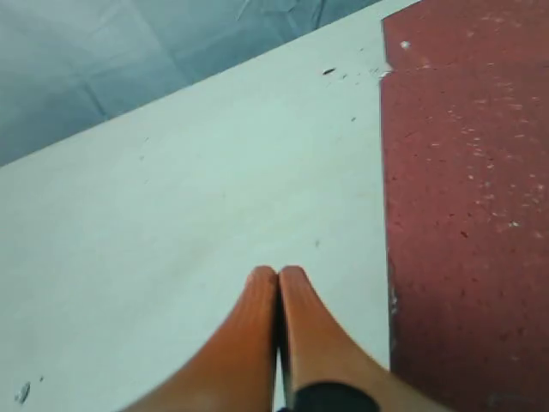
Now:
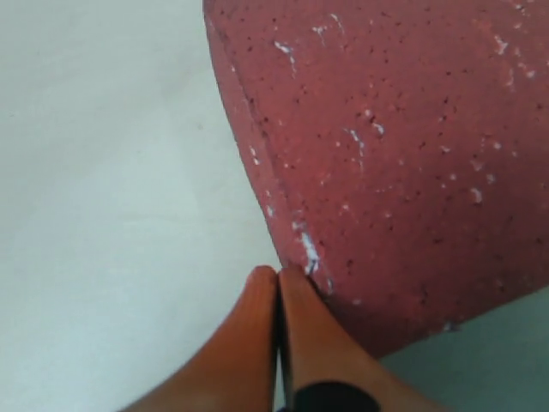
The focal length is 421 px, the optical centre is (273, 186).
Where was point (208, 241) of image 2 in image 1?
hidden
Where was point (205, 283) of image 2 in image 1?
hidden
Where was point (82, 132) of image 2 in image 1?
[134, 302]
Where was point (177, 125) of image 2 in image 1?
[182, 292]
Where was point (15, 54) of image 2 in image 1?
[102, 259]
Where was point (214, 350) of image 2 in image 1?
on the gripper
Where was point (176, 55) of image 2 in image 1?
[183, 248]
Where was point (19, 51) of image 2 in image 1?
[104, 257]
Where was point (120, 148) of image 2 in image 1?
[152, 310]
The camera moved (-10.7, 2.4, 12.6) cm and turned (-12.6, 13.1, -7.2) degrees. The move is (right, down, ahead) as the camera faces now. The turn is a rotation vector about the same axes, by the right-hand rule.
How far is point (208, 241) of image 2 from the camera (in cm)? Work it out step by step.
In image 1: hidden, so can't triangulate
Estimated depth ≈ 16.9 cm
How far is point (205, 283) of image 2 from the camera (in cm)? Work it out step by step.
In image 1: hidden, so can't triangulate
Estimated depth ≈ 16.4 cm
